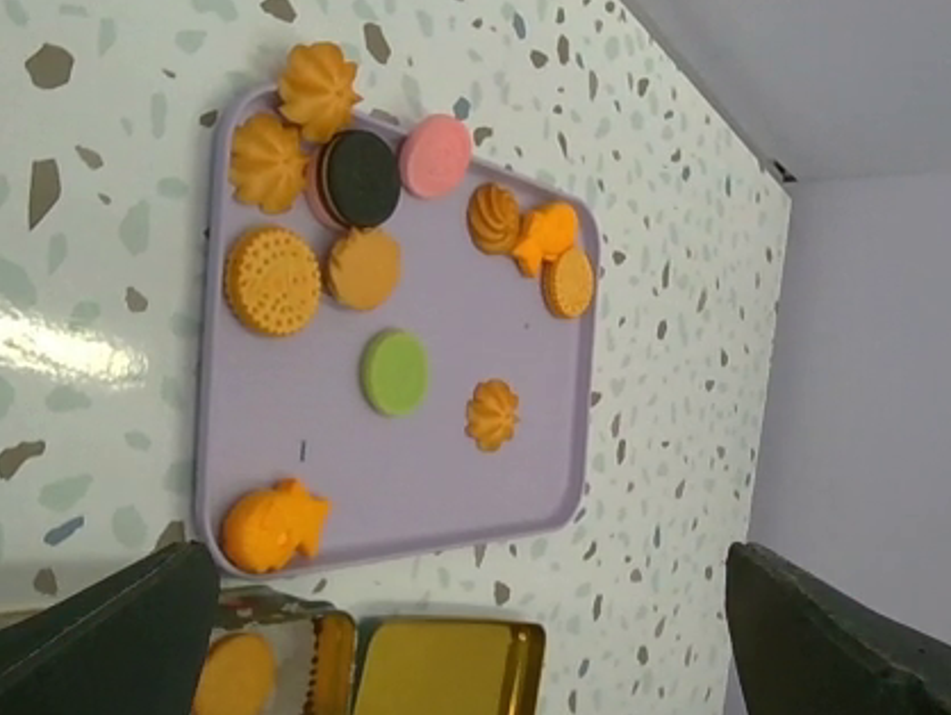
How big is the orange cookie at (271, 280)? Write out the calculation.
Actual span: about 4.7 cm
Endpoints: (271, 226), (271, 333)
Span in the image = 333 - 226 = 107 px
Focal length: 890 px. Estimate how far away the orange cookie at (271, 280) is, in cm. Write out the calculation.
Distance from the camera = focal length * actual span / span in the image = 890 * 4.7 / 107 = 39.1 cm
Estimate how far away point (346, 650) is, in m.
0.392
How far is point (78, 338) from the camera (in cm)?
33.5
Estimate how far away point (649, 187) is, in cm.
69.5
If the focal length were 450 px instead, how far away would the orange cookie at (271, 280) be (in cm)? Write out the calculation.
Distance from the camera = focal length * actual span / span in the image = 450 * 4.7 / 107 = 19.8 cm
